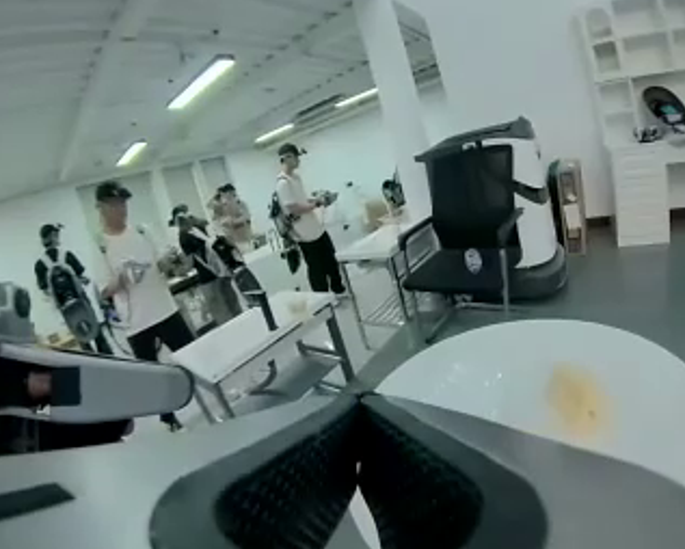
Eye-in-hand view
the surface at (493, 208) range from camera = 4.9 feet
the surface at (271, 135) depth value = 16.7 feet
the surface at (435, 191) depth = 5.8 feet
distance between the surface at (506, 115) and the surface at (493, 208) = 5.4 feet
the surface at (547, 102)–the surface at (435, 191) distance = 5.4 feet
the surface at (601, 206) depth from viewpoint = 7.7 feet
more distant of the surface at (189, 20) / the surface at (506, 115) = The surface at (506, 115)
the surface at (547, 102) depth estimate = 7.3 feet
